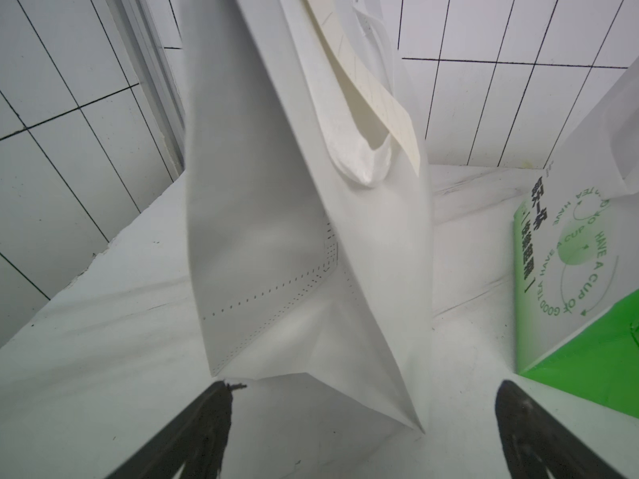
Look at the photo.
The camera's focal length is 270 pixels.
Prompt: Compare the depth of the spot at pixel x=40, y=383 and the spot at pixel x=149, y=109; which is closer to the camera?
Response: the spot at pixel x=40, y=383

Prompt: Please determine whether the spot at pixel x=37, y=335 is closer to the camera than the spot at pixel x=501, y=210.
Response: yes

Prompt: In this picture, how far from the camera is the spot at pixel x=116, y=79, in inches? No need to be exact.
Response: 15 inches

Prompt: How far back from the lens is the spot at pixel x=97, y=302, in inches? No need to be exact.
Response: 10 inches

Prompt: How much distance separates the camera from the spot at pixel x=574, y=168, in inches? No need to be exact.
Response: 8 inches

